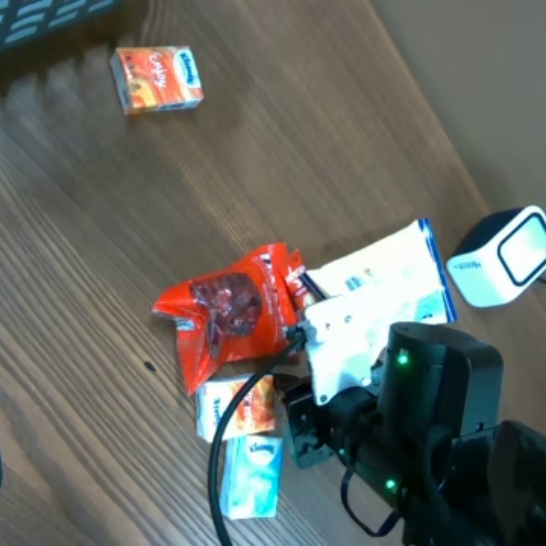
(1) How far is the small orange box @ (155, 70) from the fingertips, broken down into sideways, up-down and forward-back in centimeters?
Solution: left: 8.0, up: 4.3, forward: 40.0
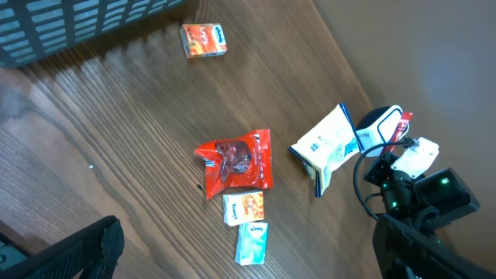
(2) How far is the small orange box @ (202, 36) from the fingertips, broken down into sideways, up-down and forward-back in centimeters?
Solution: left: 8.0, up: 4.3, forward: 40.0
